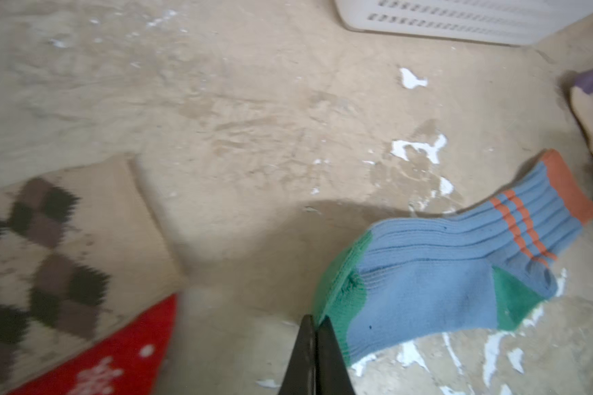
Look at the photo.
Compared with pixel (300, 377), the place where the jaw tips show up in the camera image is higher.
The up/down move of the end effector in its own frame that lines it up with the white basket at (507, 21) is 13cm up.
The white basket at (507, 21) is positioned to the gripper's right.
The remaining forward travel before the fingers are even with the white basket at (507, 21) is 21cm.
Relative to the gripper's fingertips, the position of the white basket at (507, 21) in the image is higher.
